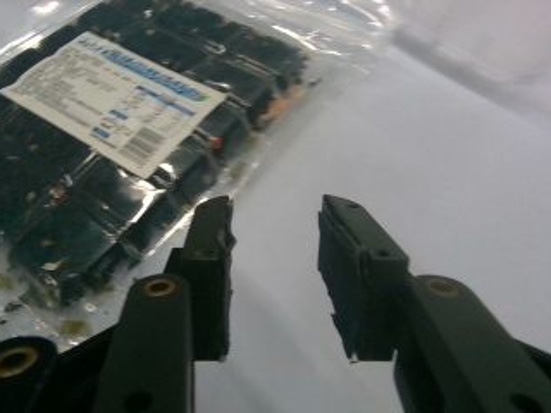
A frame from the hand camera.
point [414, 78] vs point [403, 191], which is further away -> Point [414, 78].
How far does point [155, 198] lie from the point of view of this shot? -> 14.8 cm.
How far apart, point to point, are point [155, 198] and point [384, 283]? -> 10.2 cm.
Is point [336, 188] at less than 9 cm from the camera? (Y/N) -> N.
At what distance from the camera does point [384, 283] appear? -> 7.7 cm.
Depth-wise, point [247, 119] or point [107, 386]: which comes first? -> Point [107, 386].
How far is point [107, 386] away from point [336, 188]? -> 14.6 cm.
